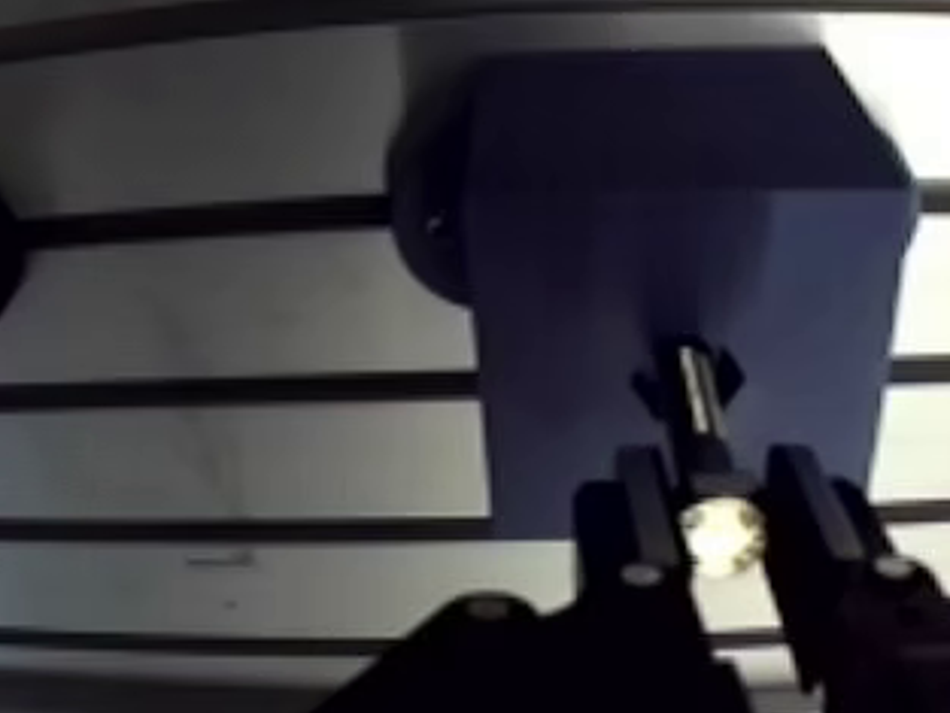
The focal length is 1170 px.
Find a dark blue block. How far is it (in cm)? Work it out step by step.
Location: (690, 207)
Endpoints: (471, 304), (902, 252)
Span in the image = √((902 − 471)² + (304 − 252)²) = 434 px
Real span ≈ 7.4 cm
Depth = focal length × real span ÷ span in the image = 1170 × 7.4 ÷ 434 = 19.9 cm
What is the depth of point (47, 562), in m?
0.340
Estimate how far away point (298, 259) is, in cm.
27.6
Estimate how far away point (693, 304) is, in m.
0.197
